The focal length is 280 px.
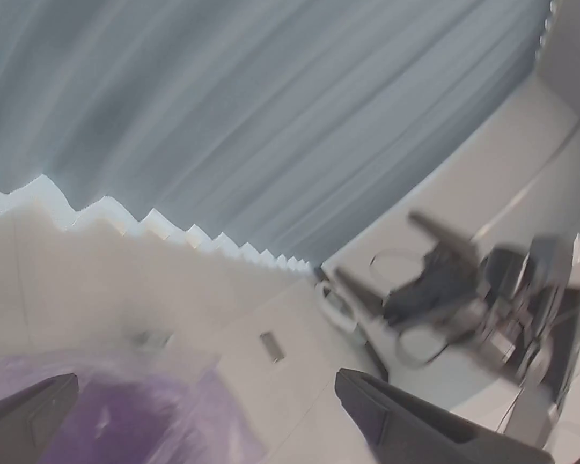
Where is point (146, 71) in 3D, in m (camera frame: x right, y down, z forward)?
(-0.251, -0.314, 0.434)

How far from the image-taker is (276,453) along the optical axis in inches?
24.69

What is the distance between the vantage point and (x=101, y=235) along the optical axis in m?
0.636

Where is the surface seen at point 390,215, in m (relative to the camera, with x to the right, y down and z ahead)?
(0.752, -0.119, 2.117)

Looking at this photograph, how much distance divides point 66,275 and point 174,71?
1.601 feet

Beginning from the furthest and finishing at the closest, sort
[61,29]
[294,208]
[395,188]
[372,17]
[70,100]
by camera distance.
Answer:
[395,188], [294,208], [372,17], [70,100], [61,29]

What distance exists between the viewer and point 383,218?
2.135 metres

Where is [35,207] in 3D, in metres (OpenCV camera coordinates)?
(-0.601, -0.067, 0.482)

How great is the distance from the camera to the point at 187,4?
0.399 m

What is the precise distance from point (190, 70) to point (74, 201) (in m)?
0.400

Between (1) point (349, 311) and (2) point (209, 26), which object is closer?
(2) point (209, 26)

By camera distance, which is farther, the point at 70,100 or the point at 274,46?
the point at 274,46

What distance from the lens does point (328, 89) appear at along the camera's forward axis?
2.548 ft

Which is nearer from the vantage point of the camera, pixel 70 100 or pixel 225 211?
pixel 70 100

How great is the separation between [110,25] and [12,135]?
26.4 cm

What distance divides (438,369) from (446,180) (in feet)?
4.081

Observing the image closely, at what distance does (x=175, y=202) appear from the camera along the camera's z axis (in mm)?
809

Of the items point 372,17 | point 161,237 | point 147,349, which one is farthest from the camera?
point 161,237

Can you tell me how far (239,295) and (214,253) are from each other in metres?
0.208

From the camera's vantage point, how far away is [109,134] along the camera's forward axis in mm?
461

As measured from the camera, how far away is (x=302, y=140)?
0.907m

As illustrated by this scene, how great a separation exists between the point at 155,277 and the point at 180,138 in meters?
0.399

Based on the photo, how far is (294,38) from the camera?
582 mm
